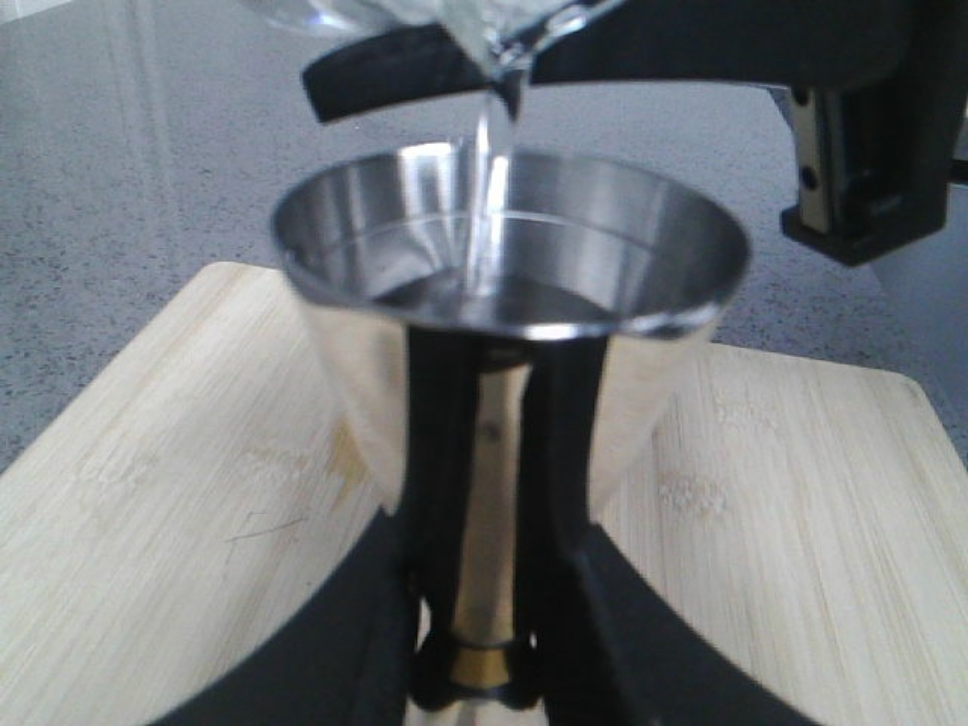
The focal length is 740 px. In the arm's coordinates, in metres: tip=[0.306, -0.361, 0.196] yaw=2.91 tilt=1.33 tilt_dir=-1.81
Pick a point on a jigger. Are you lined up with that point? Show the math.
Jigger: at (502, 401)
Where the gripper would land, going straight down: (482, 544)
Error right in the image ≈ -0.002 m
Error up in the image ≈ -0.033 m, after correcting for the viewing angle (in raw pixels, the point is above the landing spot)
Image right, in the arm's axes = (cos(yaw), sin(yaw)) = (cos(2.91), sin(2.91)) = (-0.973, 0.230)
Image up, in the arm's axes = (-sin(yaw), cos(yaw)) = (-0.230, -0.973)
Move = error right × image right + error up × image up = -0.002 × (-0.973, 0.230) + (-0.033) × (-0.230, -0.973) = (0.010, 0.032) m
New position = tip + move = (0.306, -0.361) + (0.010, 0.032) = (0.316, -0.329) m
Distance to move = √(0.010² + 0.032²) = 0.034 m
Lined up (within 0.02 m)? 0.034 ≥ 0.02, so no
